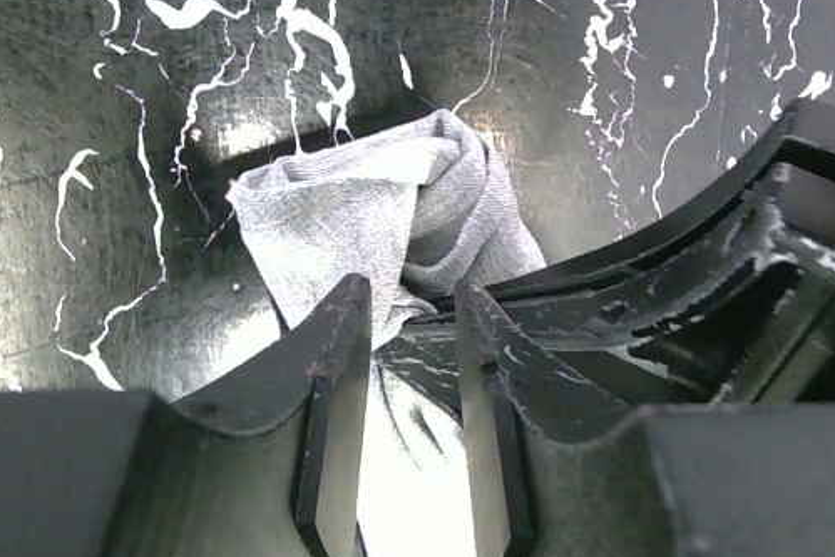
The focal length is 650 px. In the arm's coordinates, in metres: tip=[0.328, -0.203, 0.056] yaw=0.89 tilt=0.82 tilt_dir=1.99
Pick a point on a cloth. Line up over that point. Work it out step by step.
Cloth: pixel (410, 208)
Where the gripper would land: (347, 251)
Offset right in the picture ≈ 0.003 m
Offset up in the picture ≈ 0.018 m
Picture right, in the arm's axes = (cos(yaw), sin(yaw)) = (cos(0.89), sin(0.89)) = (0.629, 0.777)
Picture up, in the arm's axes = (-sin(yaw), cos(yaw)) = (-0.777, 0.629)
Move = offset right × picture right + offset up × picture up = 0.003 × (0.629, 0.777) + 0.018 × (-0.777, 0.629) = (-0.012, 0.014) m
Target = tip + move = (0.328, -0.203) + (-0.012, 0.014) = (0.316, -0.189) m
Distance to move = √((-0.012)² + 0.014²) = 0.018 m
Lined up before the move (within 0.02 m)? 0.018 < 0.02, so yes
